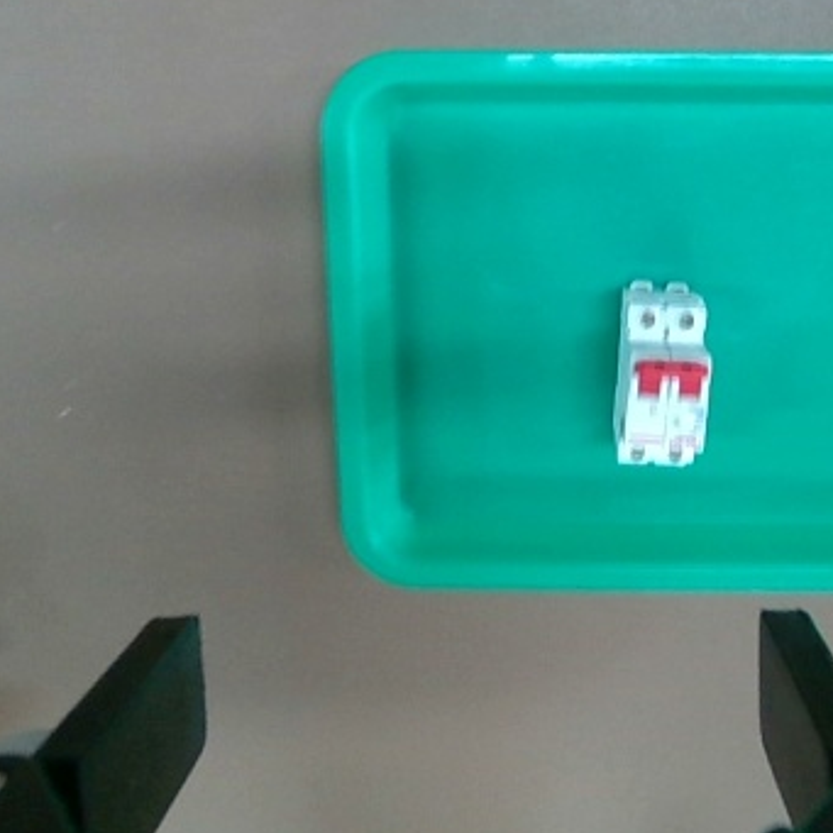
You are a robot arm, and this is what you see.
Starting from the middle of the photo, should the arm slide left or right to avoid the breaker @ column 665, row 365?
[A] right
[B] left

[B] left

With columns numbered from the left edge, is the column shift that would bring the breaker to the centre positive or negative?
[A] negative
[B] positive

[A] negative

